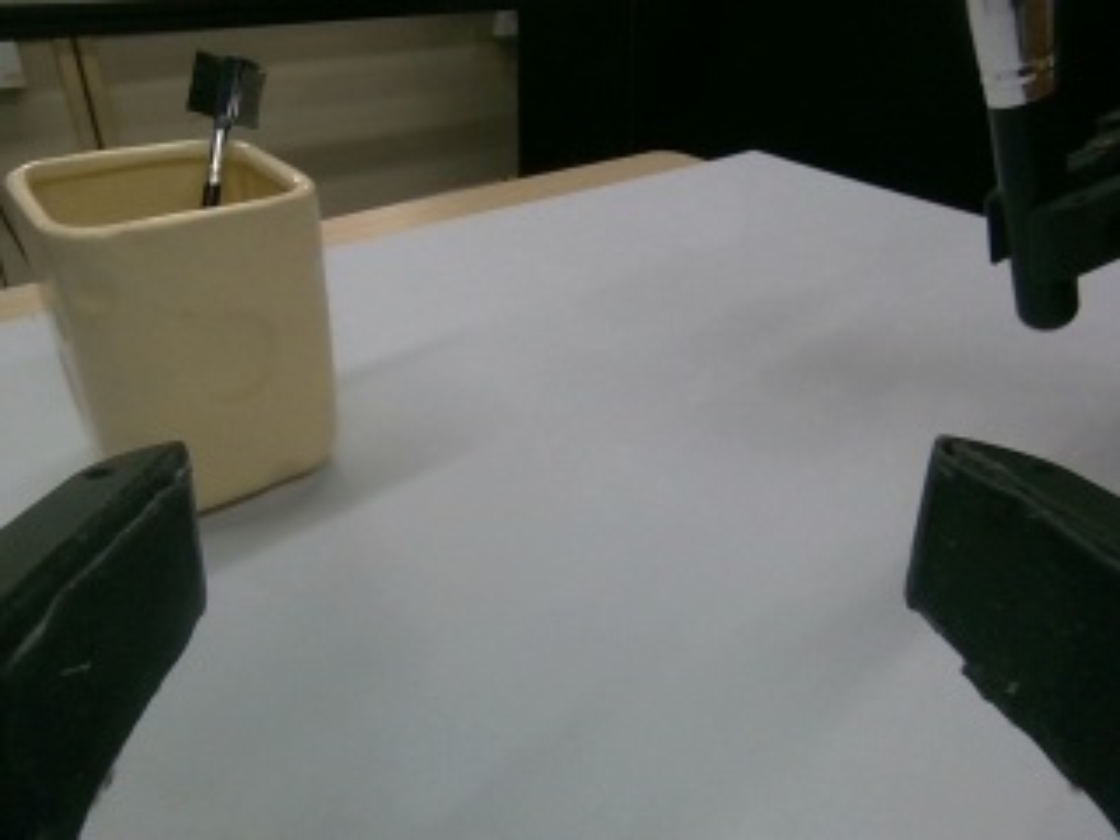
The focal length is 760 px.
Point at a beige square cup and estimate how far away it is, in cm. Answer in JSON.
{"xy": [183, 288], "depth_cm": 22.2}
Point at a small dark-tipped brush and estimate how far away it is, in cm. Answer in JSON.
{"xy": [225, 96], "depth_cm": 27.3}
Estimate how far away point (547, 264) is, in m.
0.47
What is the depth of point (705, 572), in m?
0.26
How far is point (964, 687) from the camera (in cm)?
22.0
